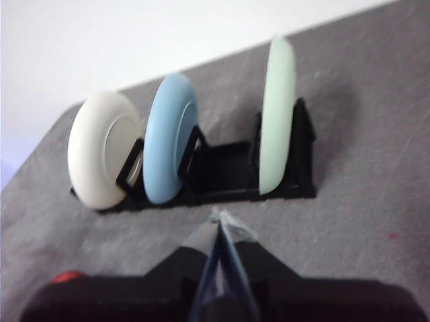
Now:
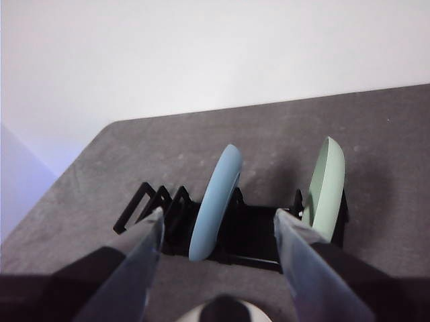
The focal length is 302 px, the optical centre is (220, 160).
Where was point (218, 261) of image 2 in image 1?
[187, 204]
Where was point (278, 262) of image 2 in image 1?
[247, 190]
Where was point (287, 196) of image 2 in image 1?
[253, 132]
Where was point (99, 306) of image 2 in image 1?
on the gripper
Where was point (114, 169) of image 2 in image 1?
hidden
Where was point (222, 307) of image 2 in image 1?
hidden
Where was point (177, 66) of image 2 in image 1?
[126, 28]
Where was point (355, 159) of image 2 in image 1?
[318, 84]
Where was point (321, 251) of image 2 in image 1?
on the gripper
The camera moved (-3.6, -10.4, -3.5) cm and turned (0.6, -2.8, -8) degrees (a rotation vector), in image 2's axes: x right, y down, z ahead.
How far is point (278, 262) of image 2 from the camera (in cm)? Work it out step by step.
Same point in image 1: (247, 190)
Lens distortion: small
Without the rotation = (247, 190) rotated by (-0.6, 2.8, 8) degrees = (257, 198)
Parallax in y = 198 − 262 = -64 px
Pixels from centre = 198 − 160 = 38 px
Depth = (focal length × move down − pixels from centre × move ahead) / parallax = (302 × (-10.4) − 38 × (-3.5)) / (-64) = (-3140.8 − (-133)) / (-64) = -3007.8 / (-64) = 47.0 cm
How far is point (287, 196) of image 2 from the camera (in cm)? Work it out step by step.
Same point in image 1: (253, 132)
Lens distortion: small
Without the rotation = (253, 132) rotated by (-0.6, 2.8, 8) degrees = (271, 141)
Parallax in y = 141 − 196 = -55 px
Pixels from centre = 141 − 160 = -19 px
Depth = (focal length × move down − pixels from centre × move ahead) / parallax = (302 × (-10.4) − (-19) × (-3.5)) / (-55) = (-3140.8 − 66.5) / (-55) = -3207.3 / (-55) = 58.3 cm
